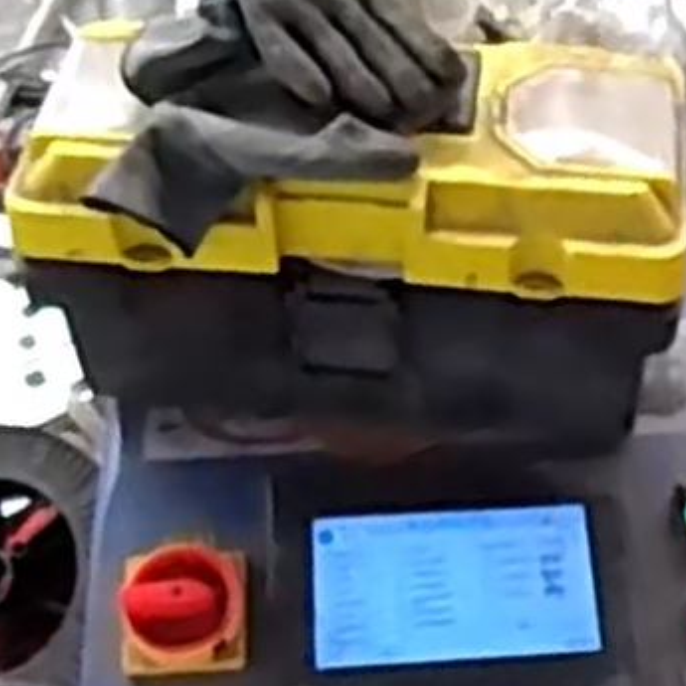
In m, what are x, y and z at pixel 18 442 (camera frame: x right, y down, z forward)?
(-0.315, 0.096, 1.574)

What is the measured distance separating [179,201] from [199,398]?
7.56 inches

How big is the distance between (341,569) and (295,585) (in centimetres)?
2.7

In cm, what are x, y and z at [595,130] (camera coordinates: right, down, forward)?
(13.5, -11.4, 82.9)

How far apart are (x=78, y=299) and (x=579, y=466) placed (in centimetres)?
29.9

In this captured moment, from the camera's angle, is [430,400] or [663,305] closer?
[663,305]

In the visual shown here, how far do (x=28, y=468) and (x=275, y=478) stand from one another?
704mm

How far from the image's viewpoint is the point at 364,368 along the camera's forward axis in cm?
89.1

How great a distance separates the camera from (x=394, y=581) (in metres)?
0.880

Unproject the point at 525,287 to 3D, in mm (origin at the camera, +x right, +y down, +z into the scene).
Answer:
(94, -29, 806)

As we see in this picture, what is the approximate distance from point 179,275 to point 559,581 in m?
0.270

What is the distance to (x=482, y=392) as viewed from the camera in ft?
2.934

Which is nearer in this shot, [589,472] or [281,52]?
[281,52]

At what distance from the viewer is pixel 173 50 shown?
834 millimetres

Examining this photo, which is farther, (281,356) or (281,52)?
(281,356)

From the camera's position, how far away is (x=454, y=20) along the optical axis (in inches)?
41.46

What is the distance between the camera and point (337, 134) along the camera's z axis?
0.788 m

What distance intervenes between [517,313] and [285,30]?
0.649 ft

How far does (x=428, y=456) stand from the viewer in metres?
0.912

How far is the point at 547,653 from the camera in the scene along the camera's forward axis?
2.798 feet

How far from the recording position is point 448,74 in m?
0.815
